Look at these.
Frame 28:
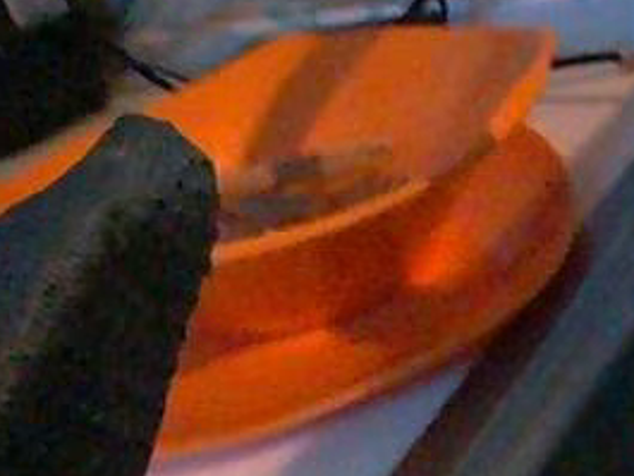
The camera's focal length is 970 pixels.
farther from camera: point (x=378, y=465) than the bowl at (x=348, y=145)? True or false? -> False
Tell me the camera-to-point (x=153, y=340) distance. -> 8.6 cm
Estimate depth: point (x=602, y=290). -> 29.3 cm
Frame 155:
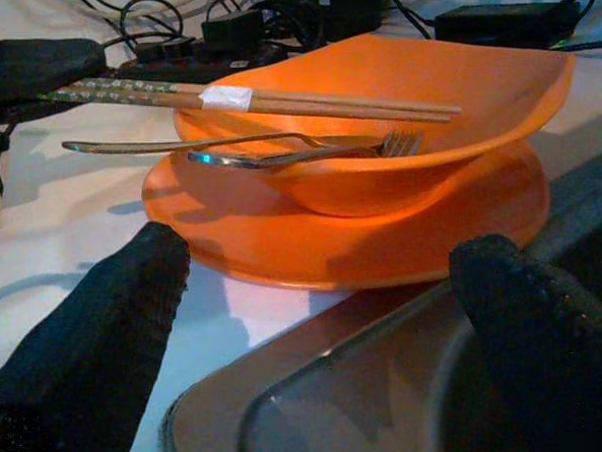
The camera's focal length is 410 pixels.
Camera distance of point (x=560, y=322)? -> 6.7 cm
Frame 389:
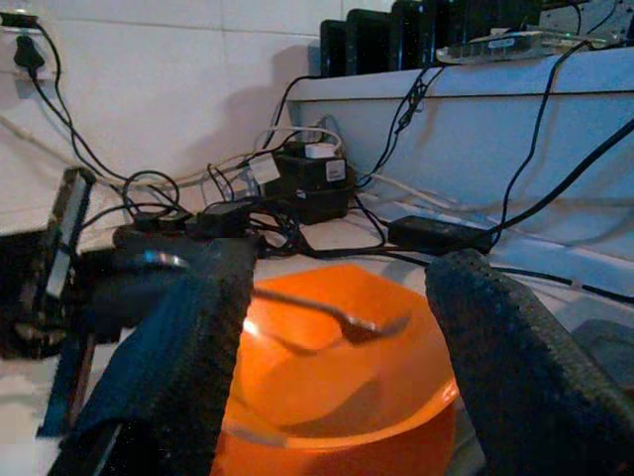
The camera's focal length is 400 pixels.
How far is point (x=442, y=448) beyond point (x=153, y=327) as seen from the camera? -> 15.4 cm
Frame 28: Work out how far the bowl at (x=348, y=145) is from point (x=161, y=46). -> 28.6 cm
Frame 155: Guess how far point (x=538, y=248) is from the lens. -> 18.0 cm
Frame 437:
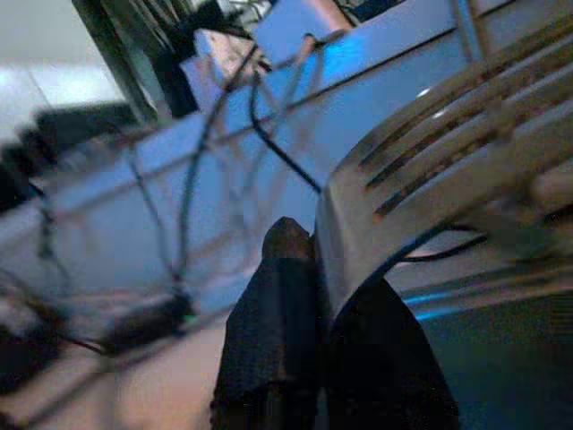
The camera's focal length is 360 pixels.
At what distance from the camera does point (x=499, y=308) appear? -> 27.4 cm
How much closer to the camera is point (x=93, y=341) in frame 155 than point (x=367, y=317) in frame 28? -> 25.0 cm
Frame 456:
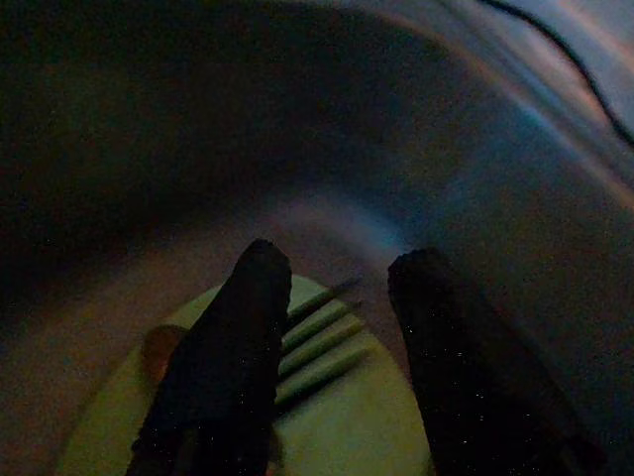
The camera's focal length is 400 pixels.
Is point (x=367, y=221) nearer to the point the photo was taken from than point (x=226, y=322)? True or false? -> False
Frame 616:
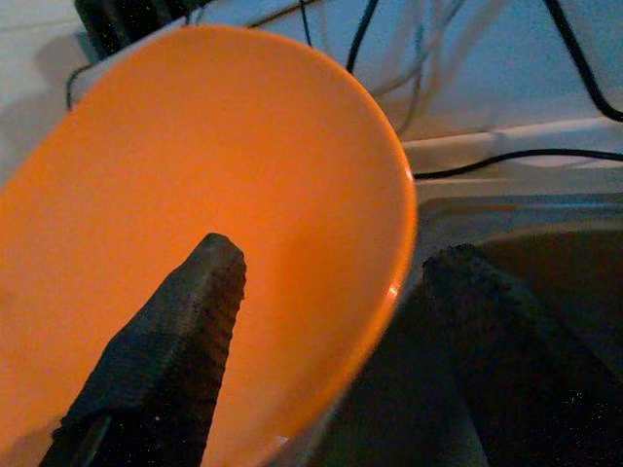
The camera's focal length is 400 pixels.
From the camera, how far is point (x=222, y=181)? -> 18.8 cm
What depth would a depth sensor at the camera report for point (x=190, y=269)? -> 8.0 cm
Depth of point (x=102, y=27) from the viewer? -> 63.3 cm
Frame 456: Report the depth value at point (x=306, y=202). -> 30.0 cm
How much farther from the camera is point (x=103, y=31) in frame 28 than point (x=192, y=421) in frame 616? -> 58.7 cm
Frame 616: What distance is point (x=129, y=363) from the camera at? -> 6.0 cm
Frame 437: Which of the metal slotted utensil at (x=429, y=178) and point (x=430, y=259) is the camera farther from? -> Point (x=430, y=259)
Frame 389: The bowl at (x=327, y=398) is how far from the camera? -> 27.9 cm
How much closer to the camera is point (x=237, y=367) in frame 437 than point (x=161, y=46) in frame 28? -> 57.0 cm
